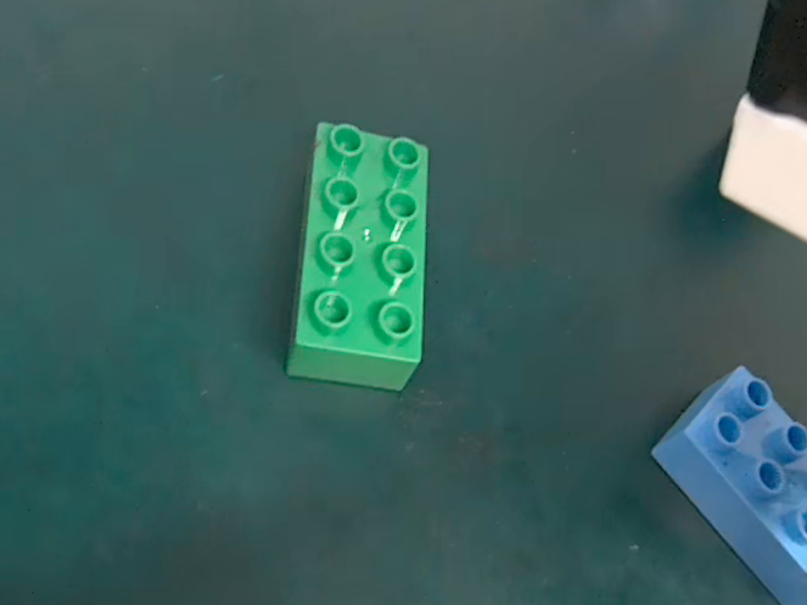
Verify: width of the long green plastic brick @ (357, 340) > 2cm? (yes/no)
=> Yes
